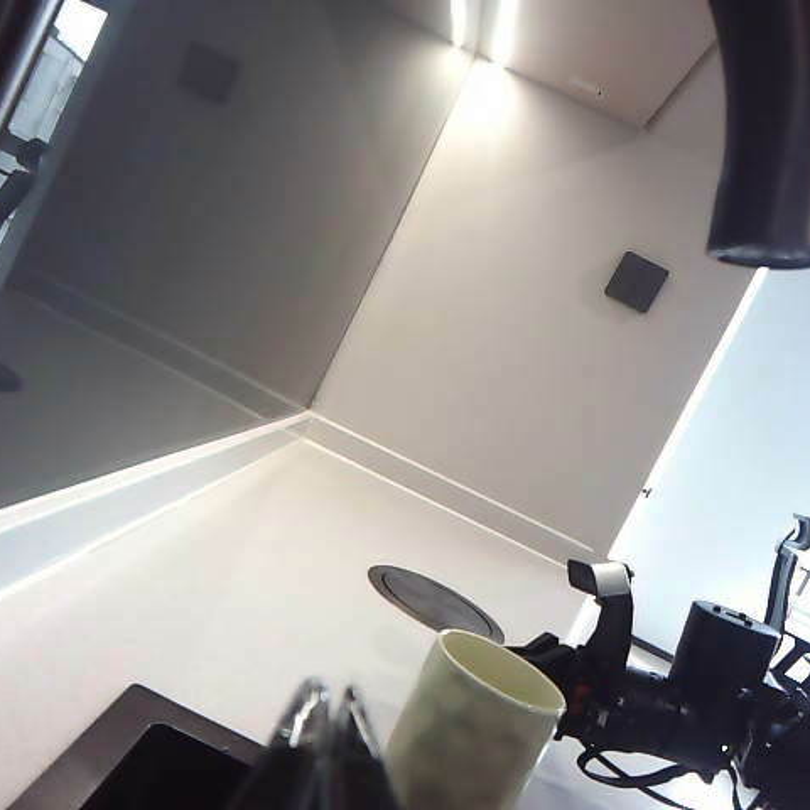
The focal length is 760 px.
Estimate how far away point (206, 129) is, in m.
0.545
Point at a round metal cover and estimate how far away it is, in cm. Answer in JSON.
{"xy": [432, 603], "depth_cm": 84.0}
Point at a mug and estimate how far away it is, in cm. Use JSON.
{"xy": [478, 721], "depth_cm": 42.7}
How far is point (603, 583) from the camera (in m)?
0.550
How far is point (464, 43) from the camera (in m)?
1.239
